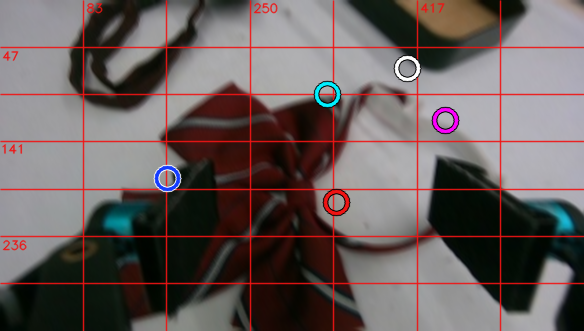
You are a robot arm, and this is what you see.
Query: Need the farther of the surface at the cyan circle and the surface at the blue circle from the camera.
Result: The surface at the cyan circle.
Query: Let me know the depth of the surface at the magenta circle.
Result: Around 205 millimetres.
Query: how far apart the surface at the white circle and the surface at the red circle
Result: Around 130 millimetres.
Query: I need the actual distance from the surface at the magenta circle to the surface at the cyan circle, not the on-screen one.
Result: Around 83 millimetres.
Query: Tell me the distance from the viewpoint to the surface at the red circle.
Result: Around 169 millimetres.
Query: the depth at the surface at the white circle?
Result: Around 230 millimetres.
